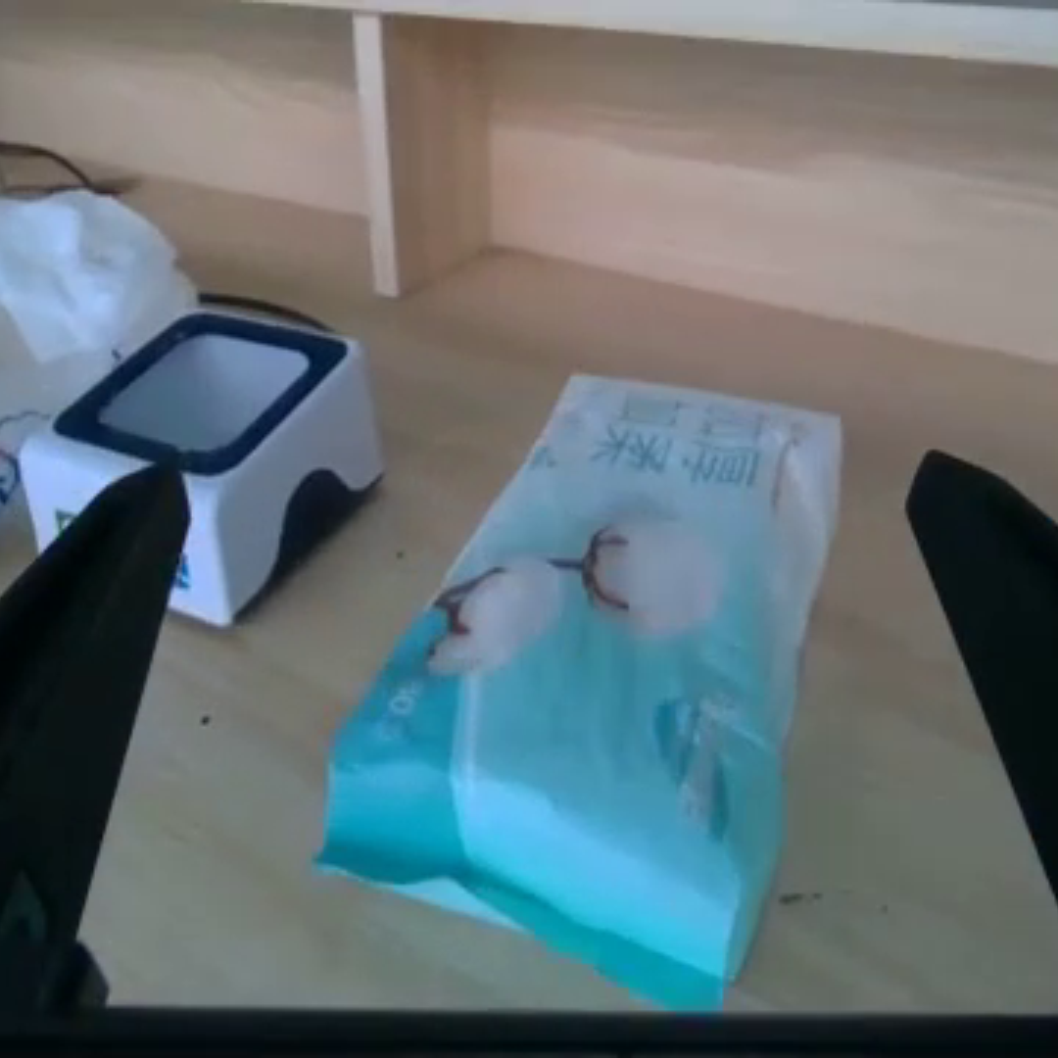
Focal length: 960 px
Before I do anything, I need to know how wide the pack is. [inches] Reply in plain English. A grasp on the pack requires a jaw opening of about 4.1 inches.
